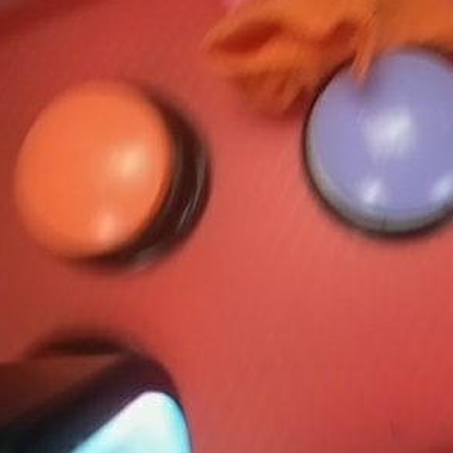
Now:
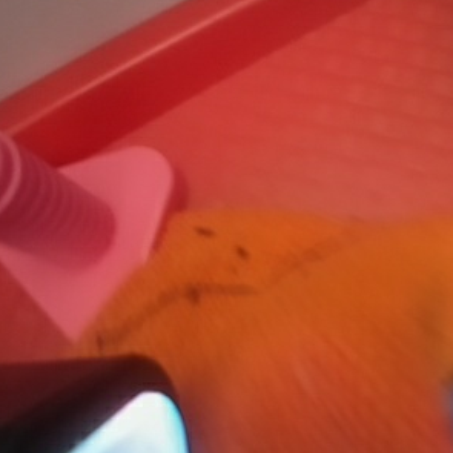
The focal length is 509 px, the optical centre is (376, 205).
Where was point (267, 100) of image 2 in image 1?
out of view
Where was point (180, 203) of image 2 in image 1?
out of view
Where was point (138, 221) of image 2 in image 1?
out of view
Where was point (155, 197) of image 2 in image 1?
out of view
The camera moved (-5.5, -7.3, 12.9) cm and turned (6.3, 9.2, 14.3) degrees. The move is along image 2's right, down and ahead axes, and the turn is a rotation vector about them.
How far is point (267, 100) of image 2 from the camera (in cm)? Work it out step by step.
Match in image 1: out of view, so can't triangulate
Estimated depth ≈ 14.4 cm
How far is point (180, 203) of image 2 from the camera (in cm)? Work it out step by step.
Match in image 1: out of view, so can't triangulate
Estimated depth ≈ 13.3 cm
